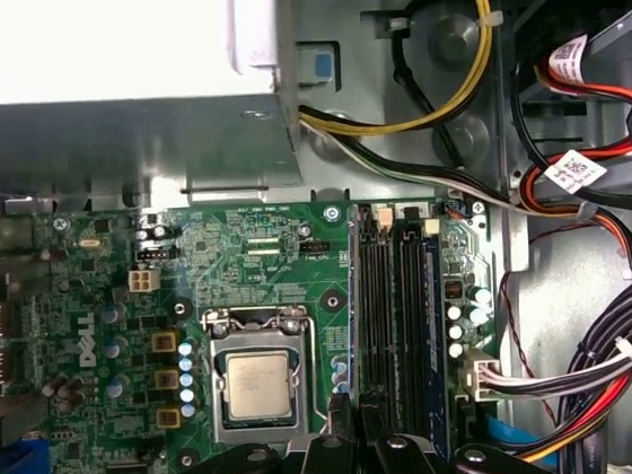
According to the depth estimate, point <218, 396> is 21.6 cm from the camera.
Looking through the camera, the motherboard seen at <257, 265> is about 22.2 cm away.
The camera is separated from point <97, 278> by 22.2 cm.
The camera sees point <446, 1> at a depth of 23.3 cm.
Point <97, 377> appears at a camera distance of 22.2 cm.
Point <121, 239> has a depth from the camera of 22.2 cm.
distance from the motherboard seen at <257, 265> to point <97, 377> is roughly 9.7 cm
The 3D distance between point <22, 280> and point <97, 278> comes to 3.1 cm.
